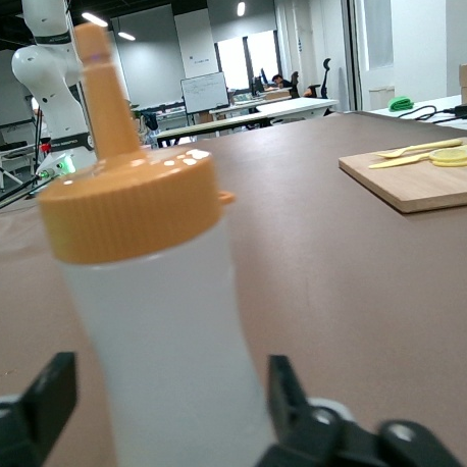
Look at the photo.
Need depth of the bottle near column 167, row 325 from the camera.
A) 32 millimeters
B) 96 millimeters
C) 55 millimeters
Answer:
B)
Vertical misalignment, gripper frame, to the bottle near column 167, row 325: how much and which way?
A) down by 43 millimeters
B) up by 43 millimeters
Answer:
B)
